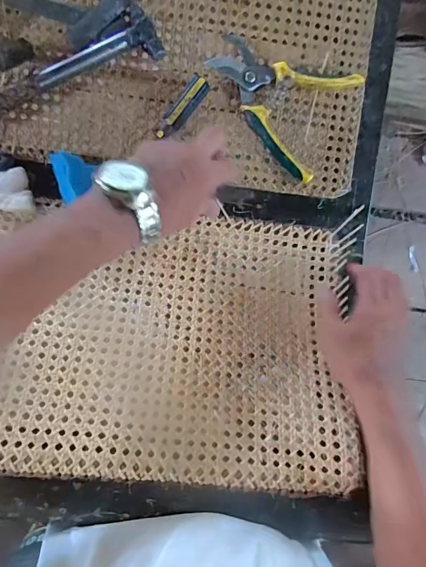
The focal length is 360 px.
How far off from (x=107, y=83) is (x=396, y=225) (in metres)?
1.12

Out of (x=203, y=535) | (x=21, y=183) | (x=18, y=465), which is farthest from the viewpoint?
(x=21, y=183)

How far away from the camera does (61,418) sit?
0.36m

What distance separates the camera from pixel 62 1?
42.4cm

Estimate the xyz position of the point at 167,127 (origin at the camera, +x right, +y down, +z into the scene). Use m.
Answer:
(-0.055, -0.189, 0.433)

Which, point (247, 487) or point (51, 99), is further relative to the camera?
point (51, 99)

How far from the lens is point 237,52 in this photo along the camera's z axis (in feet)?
1.45

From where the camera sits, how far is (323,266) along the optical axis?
0.47 m

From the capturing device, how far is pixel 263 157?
17.98 inches

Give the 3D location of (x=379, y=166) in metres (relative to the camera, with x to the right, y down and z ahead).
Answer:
(0.563, -0.396, 1.209)

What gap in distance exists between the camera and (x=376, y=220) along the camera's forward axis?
4.143 feet

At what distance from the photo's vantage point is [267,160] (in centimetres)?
45.6

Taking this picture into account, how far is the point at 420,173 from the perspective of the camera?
120.3cm

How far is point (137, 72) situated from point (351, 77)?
0.26 metres

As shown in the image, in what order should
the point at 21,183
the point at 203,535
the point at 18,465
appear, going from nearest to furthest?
the point at 203,535 < the point at 18,465 < the point at 21,183

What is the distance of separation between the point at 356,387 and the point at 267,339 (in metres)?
0.11

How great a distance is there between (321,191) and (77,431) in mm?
399

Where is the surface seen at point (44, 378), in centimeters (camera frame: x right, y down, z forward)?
(-17.5, 9.9, 37.1)

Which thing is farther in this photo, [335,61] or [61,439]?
[335,61]

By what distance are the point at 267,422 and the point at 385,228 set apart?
1087mm

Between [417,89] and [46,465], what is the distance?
4.579 feet

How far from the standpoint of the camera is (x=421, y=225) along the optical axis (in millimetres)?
1276
